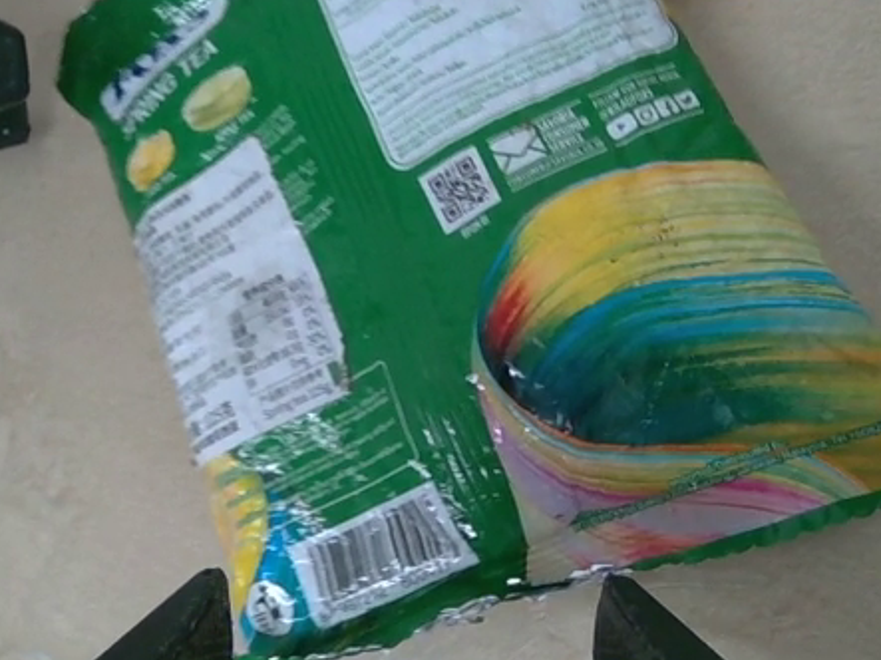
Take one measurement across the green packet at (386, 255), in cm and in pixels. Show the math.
True span: about 12.4 cm
Endpoints: (157, 326), (748, 145)
Span in the image = sqrt((748 - 157)^2 + (326 - 145)^2) = 618 px
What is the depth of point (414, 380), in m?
0.144
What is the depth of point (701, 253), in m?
0.127
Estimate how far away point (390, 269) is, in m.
0.147
